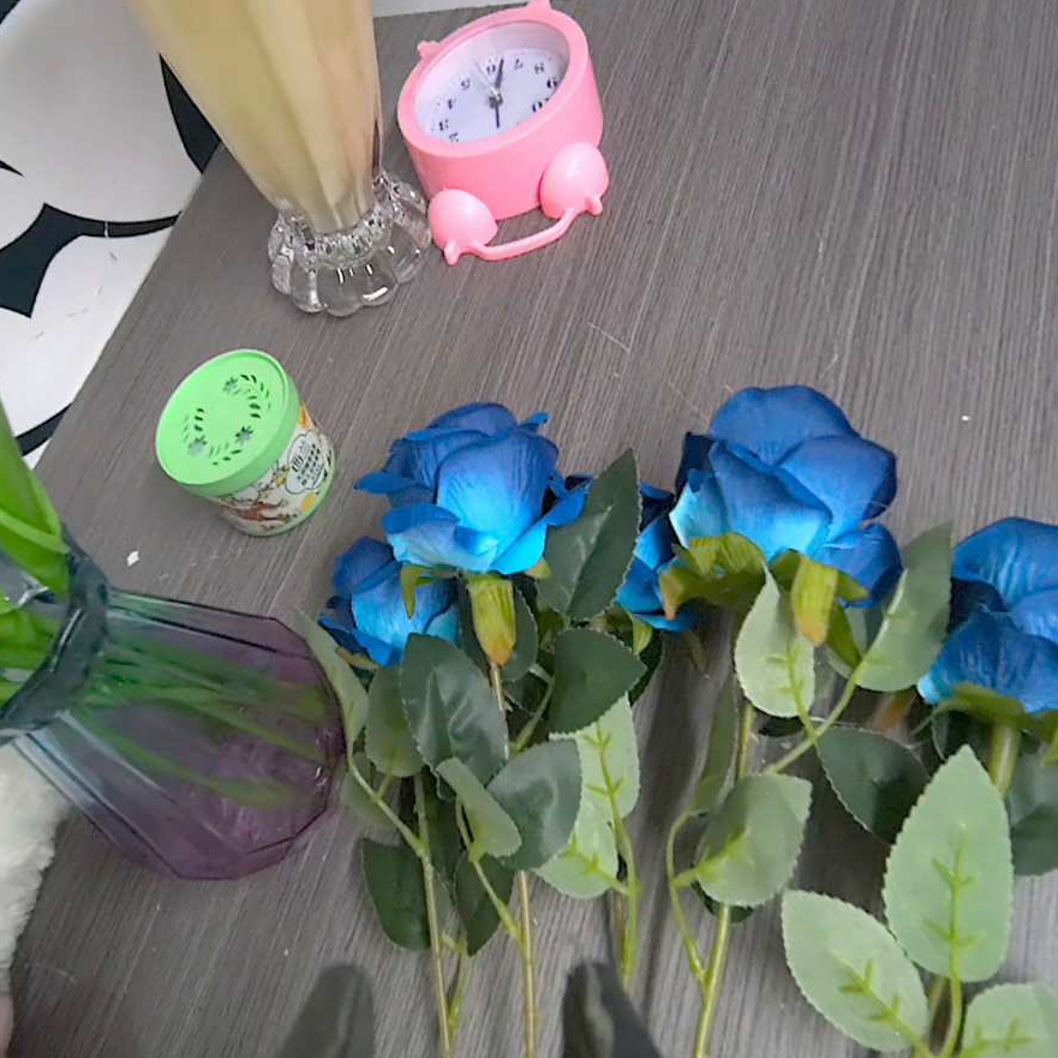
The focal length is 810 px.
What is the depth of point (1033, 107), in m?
0.356
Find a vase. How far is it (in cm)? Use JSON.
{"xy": [178, 716], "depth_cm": 24.4}
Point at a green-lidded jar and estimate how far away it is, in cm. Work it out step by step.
Pixel: (241, 441)
Endpoints: (180, 385), (322, 498)
Size in the image = sqrt((322 - 180)^2 + (498 - 385)^2) = 181 px
True size: about 8.3 cm
Distance from the camera = focal length * true size / size in the image = 810 * 8.3 / 181 = 37.1 cm
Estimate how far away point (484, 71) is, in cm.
44.0
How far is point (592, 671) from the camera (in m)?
0.231
